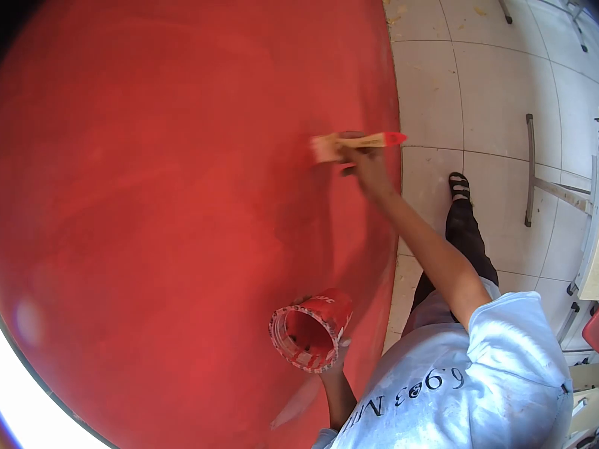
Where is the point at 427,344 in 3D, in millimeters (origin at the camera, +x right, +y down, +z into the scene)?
(192, 181, 275)

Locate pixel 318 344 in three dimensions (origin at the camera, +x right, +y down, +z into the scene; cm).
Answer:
(2.5, 16.4, 28.4)

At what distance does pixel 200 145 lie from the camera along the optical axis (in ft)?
0.78

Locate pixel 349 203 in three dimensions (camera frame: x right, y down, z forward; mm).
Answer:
(124, -52, 558)

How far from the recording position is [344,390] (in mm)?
311

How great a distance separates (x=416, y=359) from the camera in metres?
0.26

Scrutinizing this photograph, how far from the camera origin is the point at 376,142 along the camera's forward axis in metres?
0.34

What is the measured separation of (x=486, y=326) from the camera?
0.587 feet

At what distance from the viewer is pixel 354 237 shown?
609mm

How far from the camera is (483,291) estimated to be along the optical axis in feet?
0.83

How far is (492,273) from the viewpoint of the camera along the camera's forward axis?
0.41 m

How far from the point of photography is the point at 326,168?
44.2cm
